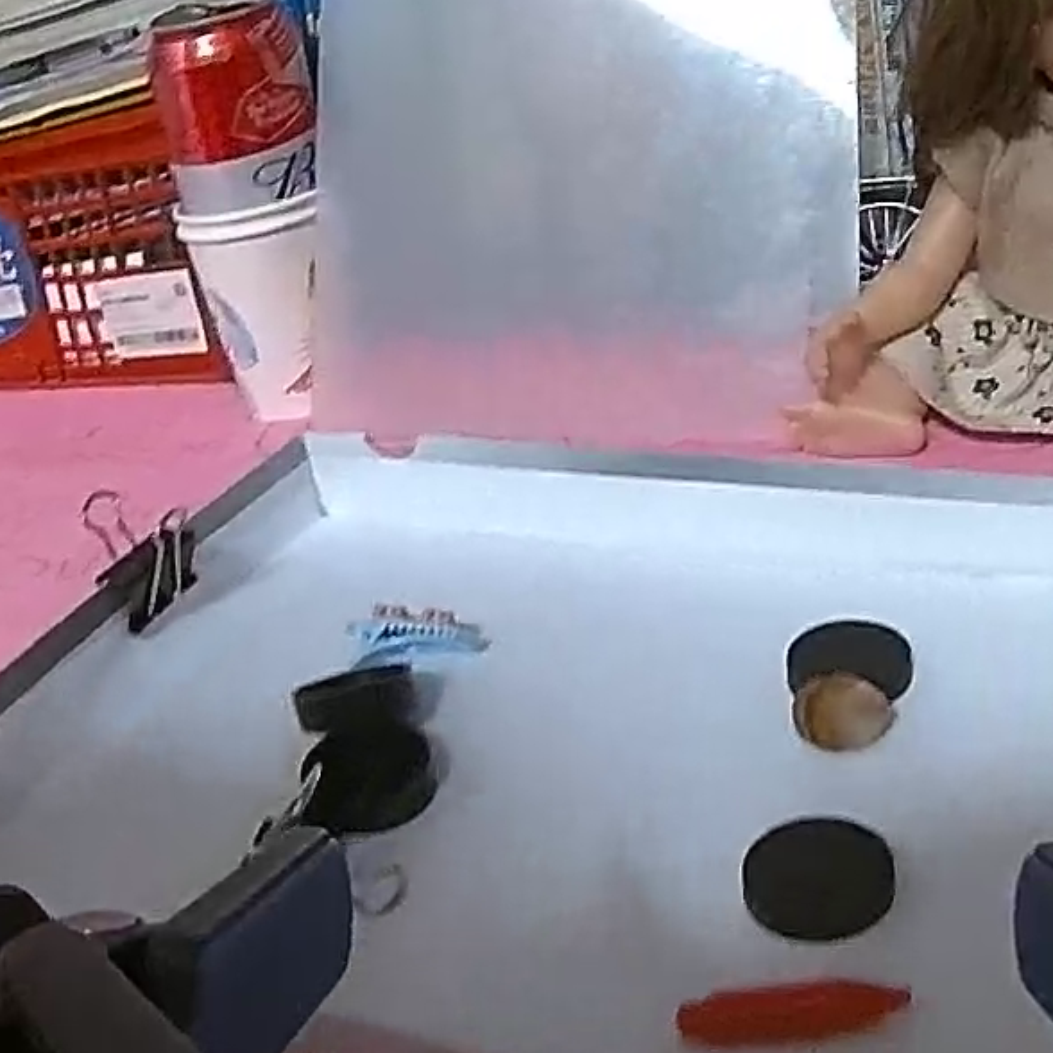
- What's the grasp width for the black round disc located at x=815, y=881?
- I'd put it at 3.3 centimeters.
- How far is the white box located at x=597, y=624 to the black round disc located at x=815, y=881?
- The distance is about 12.6 centimeters.
- Compare the black round disc located at x=815, y=881 with the white box located at x=597, y=624: which one is closer to the camera?
- That would be the black round disc.
